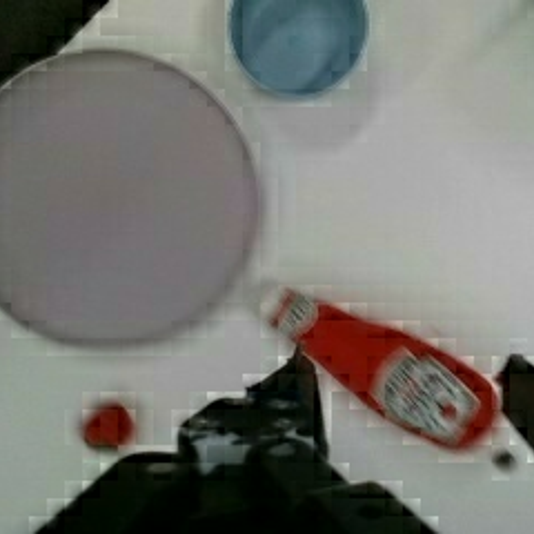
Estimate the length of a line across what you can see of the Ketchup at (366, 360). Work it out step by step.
Real size ≈ 19.1 cm
Opposite edges: (271, 313), (492, 424)
Size in the image = sqrt((492 - 271)^2 + (424 - 313)^2) = 247 px
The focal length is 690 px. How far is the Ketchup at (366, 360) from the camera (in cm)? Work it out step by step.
Distance from the camera = focal length * real size / size in the image = 690 * 19.1 / 247 = 53.4 cm
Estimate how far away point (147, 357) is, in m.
0.57
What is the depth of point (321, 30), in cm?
56.6
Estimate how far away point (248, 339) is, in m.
0.57
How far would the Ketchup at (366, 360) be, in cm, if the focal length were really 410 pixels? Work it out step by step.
Distance from the camera = focal length * real size / size in the image = 410 * 19.1 / 247 = 31.7 cm
